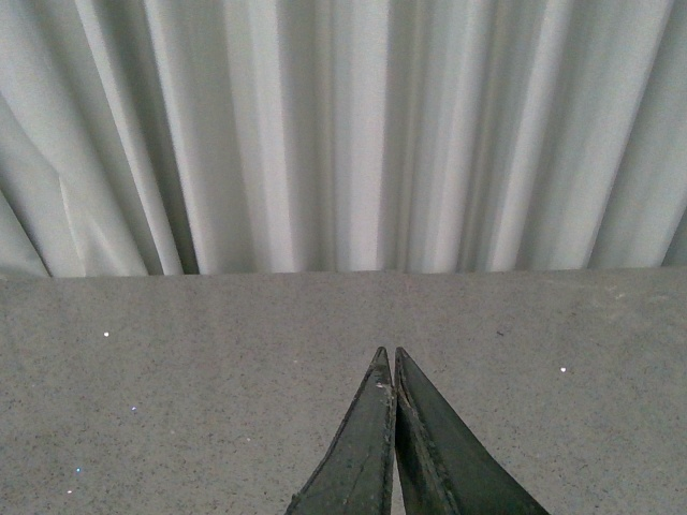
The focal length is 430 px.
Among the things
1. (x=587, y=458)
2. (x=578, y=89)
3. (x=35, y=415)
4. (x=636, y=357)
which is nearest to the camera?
(x=587, y=458)

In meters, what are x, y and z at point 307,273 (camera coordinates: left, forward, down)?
(0.059, 0.692, 0.017)

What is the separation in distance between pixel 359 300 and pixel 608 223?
16.90 inches

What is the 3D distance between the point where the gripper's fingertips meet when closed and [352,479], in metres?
0.040

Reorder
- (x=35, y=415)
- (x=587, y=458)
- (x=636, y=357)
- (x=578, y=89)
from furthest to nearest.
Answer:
1. (x=578, y=89)
2. (x=636, y=357)
3. (x=35, y=415)
4. (x=587, y=458)

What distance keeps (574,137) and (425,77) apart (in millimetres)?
237

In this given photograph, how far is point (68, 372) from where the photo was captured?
1.639 ft

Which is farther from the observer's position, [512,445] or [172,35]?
[172,35]

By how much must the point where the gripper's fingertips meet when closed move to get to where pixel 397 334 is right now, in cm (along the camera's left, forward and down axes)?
(-6.2, 45.4, 7.0)

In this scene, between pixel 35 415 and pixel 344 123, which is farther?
pixel 344 123

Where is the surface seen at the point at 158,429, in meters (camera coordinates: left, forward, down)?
(0.187, 0.427, 0.168)

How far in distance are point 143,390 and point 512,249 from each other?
566mm

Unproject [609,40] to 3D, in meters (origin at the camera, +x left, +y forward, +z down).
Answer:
(-0.343, 0.547, -0.288)

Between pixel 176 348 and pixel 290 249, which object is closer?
pixel 176 348

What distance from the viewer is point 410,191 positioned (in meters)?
0.687

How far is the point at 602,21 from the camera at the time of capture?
54.2cm

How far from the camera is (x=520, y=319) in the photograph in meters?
0.580

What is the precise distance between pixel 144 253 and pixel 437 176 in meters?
0.483

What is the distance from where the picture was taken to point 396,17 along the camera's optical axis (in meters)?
0.533

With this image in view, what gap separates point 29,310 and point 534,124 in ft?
2.481

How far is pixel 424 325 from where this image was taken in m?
0.570

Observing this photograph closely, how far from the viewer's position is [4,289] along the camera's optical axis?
659mm

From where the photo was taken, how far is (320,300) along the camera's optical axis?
0.623 meters

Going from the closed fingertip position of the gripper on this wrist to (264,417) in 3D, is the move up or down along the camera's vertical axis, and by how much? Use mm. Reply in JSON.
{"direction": "down", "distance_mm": 138}

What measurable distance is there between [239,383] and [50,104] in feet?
1.364

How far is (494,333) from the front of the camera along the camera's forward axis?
0.553 m

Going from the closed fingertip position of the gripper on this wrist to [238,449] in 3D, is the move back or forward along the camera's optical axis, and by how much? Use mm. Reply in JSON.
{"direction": "forward", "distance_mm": 306}
